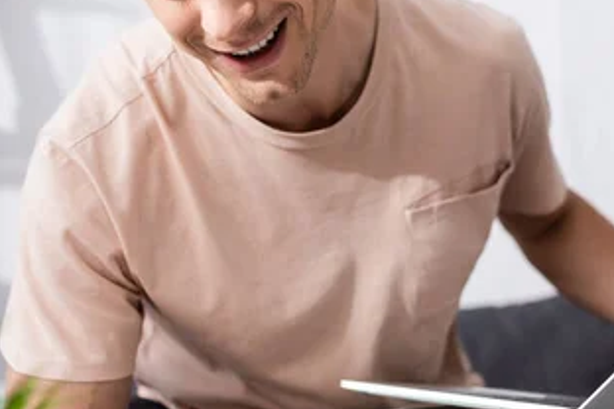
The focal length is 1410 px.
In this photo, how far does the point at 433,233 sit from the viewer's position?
1.53 m

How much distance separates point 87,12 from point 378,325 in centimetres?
138

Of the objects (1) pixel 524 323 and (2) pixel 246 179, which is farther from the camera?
(1) pixel 524 323

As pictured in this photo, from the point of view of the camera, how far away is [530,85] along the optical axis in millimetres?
1642

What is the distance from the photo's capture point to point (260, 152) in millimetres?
1470

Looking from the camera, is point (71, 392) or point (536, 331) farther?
point (536, 331)

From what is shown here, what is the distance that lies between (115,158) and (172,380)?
11.4 inches

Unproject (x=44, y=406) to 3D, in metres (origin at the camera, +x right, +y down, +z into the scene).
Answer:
(-0.15, 0.12, 0.82)

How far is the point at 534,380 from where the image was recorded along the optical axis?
228 cm

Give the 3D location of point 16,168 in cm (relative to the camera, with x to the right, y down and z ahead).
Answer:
(-54, -7, 265)

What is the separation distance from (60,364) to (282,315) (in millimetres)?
237

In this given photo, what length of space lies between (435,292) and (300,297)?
0.53ft

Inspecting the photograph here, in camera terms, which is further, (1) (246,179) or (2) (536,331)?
(2) (536,331)

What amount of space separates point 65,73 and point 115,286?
4.30 feet

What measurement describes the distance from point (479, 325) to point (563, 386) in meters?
0.18

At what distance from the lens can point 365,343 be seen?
1.51 m

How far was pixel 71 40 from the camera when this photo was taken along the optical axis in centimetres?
269

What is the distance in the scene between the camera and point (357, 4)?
157cm

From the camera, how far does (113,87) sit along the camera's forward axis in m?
1.46

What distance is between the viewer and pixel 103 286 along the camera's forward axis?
4.69 feet

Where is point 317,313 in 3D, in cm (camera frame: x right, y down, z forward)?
(1, 12, 150)
